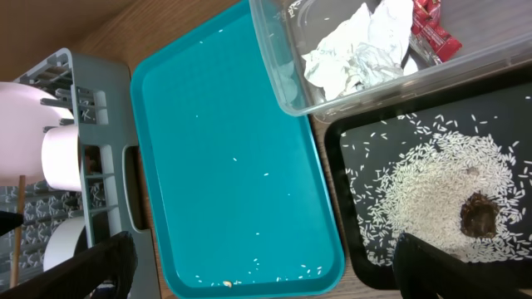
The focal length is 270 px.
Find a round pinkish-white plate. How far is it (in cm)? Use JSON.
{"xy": [27, 116], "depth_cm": 49.3}
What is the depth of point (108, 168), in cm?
44.4
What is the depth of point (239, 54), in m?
0.399
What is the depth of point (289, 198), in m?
0.359
